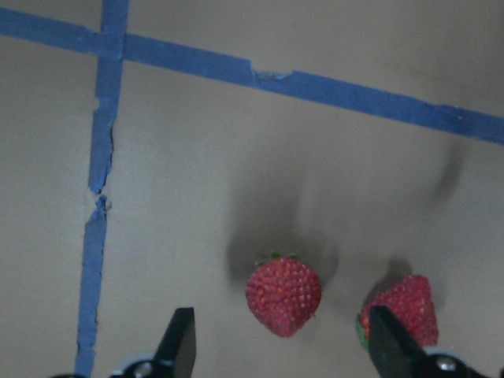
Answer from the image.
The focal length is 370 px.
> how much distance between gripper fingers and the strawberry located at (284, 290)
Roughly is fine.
About 1 inch.
